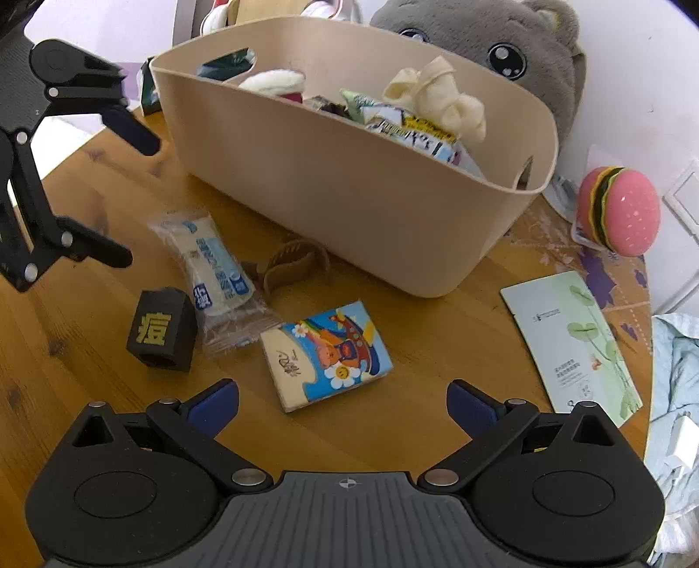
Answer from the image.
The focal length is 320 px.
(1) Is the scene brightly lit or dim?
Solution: The scene is brightly lit and the objects are easy to see.
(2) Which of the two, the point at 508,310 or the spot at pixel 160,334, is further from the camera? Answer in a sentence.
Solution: The point at 508,310 is the farther one.
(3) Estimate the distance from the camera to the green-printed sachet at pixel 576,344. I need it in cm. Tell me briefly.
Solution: Roughly 23.1 centimeters from the viewpoint.
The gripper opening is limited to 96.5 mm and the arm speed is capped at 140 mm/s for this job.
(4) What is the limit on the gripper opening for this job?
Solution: The gripper opening is limited to 96.5 mm.
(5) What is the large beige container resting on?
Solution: The beige container is resting on a wooden tabletop.
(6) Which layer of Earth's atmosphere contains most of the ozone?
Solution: The stratosphere
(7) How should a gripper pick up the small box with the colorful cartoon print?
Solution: Grip it gently by two opposite sides so the box is not crushed.
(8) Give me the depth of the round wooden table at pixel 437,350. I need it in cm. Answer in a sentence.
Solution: It's 21.7 centimeters away.
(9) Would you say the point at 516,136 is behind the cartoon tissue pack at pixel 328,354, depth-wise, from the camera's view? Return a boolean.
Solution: True
